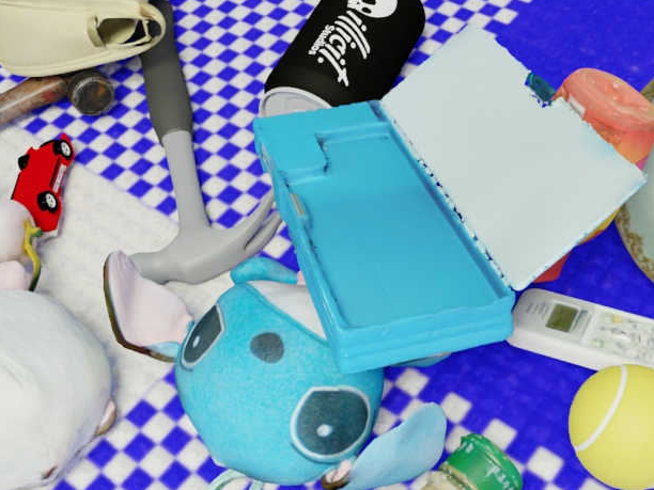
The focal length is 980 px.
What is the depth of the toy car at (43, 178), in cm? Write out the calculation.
Endpoints: (64, 133), (40, 236)
Physical size ≈ 7.7 cm
Apparent size = sqrt((64 - 40)^2 + (236 - 133)^2) = 106 px
Depth = focal length * physical size / apparent size = 980 * 7.7 / 106 = 71.2 cm
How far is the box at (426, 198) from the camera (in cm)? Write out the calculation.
Endpoints: (318, 315), (643, 173)
Physical size ≈ 20.4 cm
Apparent size = sqrt((643 - 318)^2 + (315 - 173)^2) = 355 px
Depth = focal length * physical size / apparent size = 980 * 20.4 / 355 = 56.3 cm
